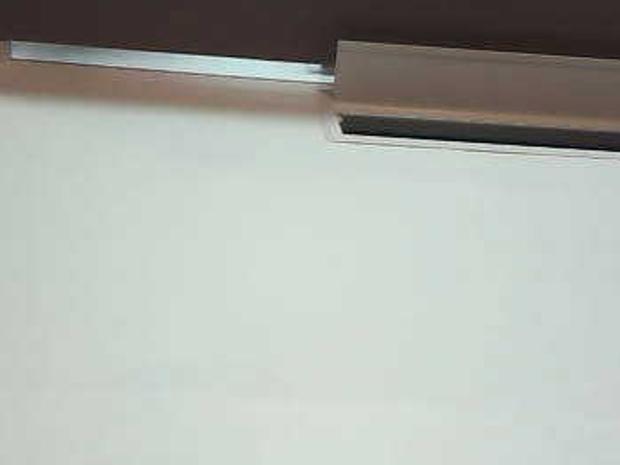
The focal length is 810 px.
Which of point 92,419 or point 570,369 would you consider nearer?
point 92,419

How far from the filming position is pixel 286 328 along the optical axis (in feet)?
1.377

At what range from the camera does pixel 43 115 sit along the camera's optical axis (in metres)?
0.653

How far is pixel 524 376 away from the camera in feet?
1.325

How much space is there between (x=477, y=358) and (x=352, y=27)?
1.408ft

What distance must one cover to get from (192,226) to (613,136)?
1.378 ft

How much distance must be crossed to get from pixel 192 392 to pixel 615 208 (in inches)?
14.44

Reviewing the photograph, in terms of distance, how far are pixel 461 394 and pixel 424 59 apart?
42.9 centimetres

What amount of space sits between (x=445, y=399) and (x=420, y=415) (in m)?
0.019

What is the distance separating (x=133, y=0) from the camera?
737mm

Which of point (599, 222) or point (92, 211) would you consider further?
point (599, 222)

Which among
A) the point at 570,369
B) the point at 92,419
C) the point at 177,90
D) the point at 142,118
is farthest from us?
the point at 177,90

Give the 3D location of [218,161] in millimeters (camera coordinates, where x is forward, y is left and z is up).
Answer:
(604, 68, 53)

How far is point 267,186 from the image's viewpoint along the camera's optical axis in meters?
0.573

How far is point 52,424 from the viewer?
338 millimetres

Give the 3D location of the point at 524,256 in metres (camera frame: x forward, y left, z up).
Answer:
(0.516, -0.134, -0.015)

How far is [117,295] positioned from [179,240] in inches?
2.84

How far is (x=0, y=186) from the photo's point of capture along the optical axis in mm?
532

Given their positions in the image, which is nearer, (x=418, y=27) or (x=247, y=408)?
(x=247, y=408)

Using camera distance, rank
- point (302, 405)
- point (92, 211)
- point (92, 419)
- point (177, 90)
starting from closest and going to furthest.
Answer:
1. point (92, 419)
2. point (302, 405)
3. point (92, 211)
4. point (177, 90)

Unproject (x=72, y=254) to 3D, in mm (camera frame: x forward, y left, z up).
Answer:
(463, 137, -13)

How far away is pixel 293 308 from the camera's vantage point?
43.6cm

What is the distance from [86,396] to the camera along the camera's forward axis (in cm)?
35.7
